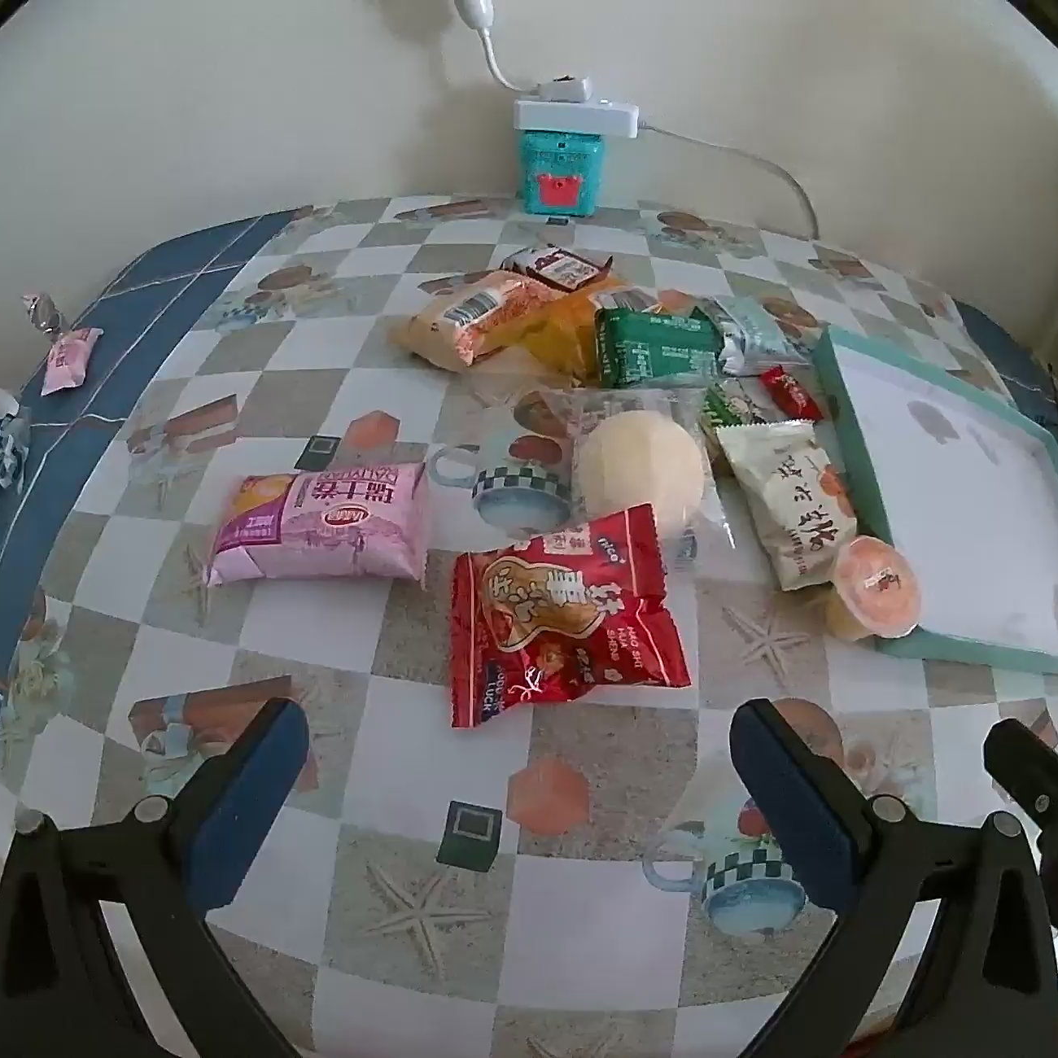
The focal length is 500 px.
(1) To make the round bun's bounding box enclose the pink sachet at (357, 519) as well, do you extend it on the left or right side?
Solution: left
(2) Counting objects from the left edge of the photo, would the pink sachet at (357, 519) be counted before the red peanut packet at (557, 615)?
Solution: yes
